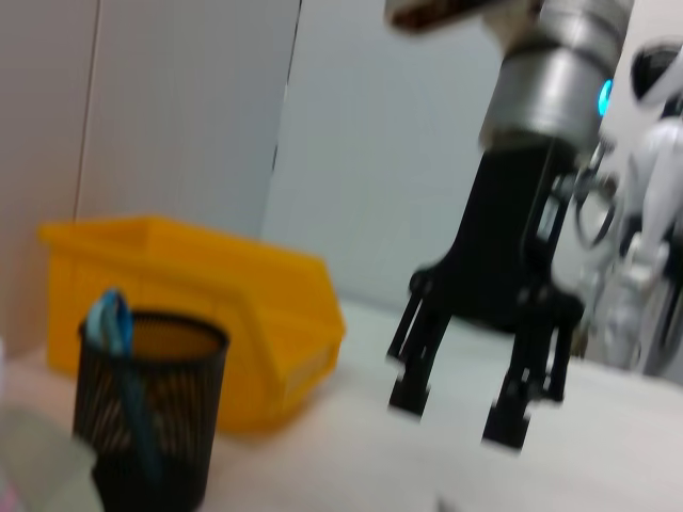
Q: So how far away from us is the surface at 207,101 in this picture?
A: about 72.3 cm
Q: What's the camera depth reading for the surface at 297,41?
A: about 89.2 cm
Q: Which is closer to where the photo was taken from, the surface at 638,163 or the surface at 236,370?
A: the surface at 236,370
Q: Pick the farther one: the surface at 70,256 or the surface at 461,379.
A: the surface at 461,379
